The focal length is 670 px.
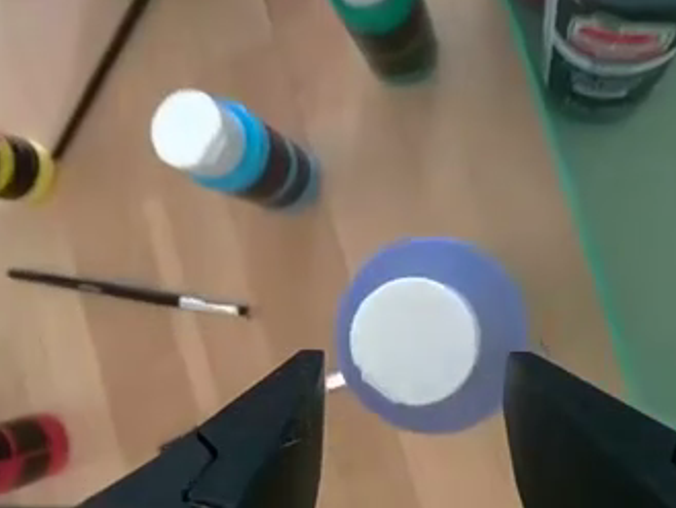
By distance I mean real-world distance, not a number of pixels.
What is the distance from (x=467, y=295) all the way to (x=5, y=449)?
258 millimetres

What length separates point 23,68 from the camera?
368mm

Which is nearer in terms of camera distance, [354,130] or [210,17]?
[354,130]

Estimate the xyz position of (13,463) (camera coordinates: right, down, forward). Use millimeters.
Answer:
(-151, 98, 309)

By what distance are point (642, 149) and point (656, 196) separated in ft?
0.070

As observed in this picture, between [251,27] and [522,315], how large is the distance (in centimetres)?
23.0

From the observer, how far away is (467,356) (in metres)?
0.136

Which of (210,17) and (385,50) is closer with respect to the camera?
(385,50)

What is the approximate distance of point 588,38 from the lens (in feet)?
0.648

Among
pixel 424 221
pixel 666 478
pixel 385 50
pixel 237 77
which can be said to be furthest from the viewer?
pixel 237 77

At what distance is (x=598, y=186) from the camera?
0.285m

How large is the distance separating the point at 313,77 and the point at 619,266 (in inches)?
6.53

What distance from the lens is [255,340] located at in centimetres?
32.2

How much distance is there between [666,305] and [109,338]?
26.5cm

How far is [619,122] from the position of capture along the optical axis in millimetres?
285

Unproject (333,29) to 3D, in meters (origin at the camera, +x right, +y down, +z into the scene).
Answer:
(-0.002, -0.108, 0.322)

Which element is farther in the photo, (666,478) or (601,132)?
(601,132)

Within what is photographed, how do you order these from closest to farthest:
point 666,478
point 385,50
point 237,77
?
point 666,478 < point 385,50 < point 237,77

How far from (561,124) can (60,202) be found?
0.257 meters

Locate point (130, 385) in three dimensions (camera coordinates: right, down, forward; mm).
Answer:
(-105, 67, 339)

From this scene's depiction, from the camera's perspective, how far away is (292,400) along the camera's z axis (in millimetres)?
84

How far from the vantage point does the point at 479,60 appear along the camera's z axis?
0.303 metres

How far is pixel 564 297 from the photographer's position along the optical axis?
28.6cm
